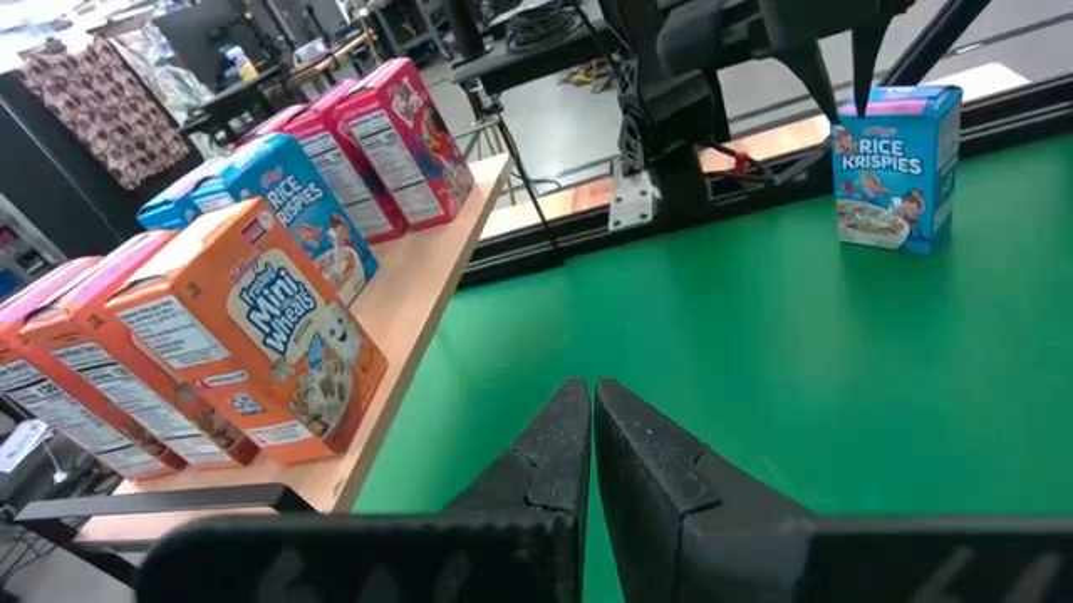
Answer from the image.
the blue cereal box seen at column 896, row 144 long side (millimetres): 124
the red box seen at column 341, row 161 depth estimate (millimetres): 438
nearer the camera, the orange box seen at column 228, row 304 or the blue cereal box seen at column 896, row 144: orange box
